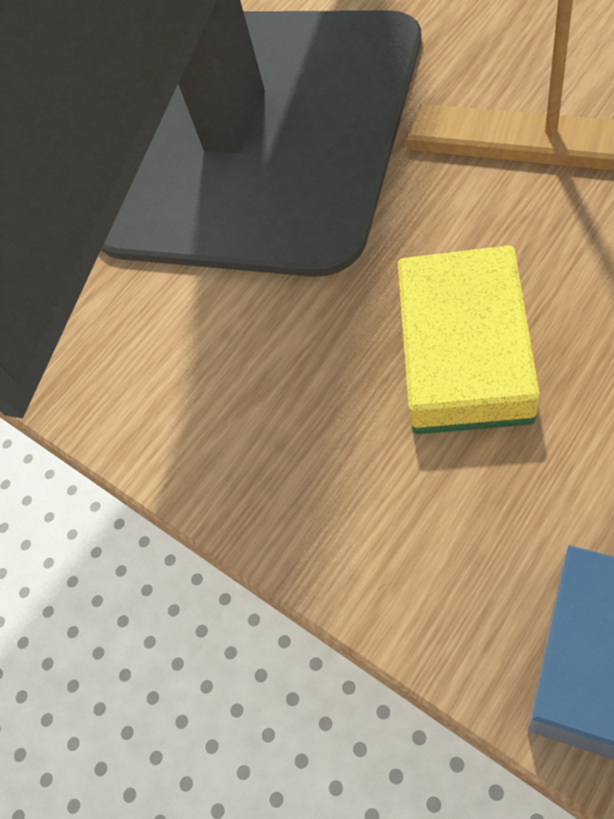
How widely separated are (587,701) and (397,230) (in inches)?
10.51

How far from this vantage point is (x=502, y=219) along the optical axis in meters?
0.435

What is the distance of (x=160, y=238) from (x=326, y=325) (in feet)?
0.386

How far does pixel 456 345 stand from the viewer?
0.370 m

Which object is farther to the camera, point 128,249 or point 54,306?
point 128,249

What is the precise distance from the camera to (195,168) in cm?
48.5

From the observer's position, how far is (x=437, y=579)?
345mm

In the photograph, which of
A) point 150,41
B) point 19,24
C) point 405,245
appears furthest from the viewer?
point 405,245

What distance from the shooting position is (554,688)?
0.284 m

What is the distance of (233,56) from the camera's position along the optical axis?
0.455 m

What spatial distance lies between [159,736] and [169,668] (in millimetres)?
83

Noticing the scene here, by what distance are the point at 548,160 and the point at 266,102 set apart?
0.593 ft

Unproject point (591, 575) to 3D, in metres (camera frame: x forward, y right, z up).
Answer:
(0.301, 0.109, -0.063)

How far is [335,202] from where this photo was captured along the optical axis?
450 mm

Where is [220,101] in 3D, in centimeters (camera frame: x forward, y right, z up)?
(45.2, -5.0, 17.6)

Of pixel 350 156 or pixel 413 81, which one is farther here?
pixel 413 81

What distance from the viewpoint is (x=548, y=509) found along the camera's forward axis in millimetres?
351
